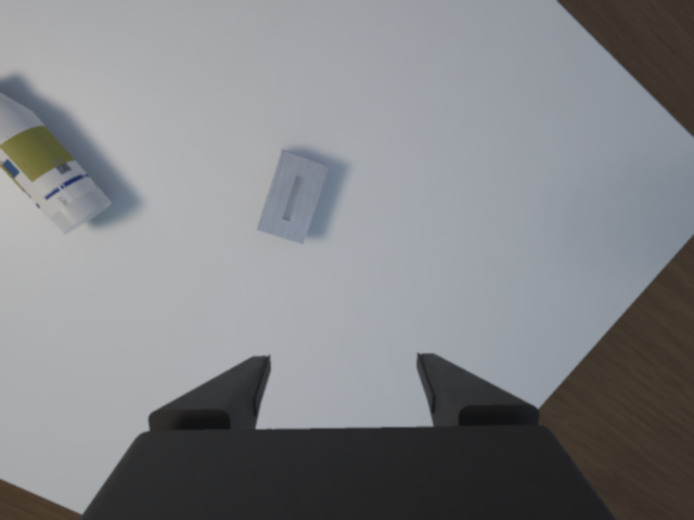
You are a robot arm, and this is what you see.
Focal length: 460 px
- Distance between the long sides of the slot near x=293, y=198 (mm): 7 millimetres
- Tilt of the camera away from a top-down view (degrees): 17°
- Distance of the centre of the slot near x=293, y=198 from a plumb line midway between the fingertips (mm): 28 millimetres
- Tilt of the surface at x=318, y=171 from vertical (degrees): 90°
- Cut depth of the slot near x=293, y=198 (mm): 5 millimetres
